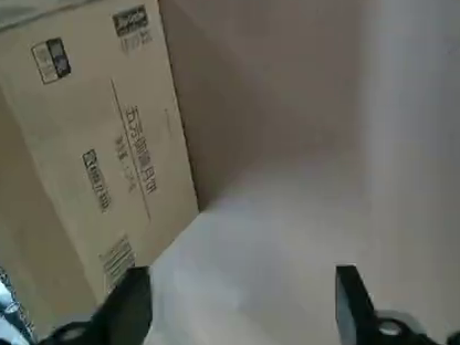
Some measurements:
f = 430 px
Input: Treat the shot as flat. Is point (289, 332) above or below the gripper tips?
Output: below
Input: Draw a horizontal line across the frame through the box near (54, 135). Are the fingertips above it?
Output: no
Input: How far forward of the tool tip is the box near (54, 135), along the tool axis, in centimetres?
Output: 24.1 centimetres
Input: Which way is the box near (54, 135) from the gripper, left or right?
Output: left
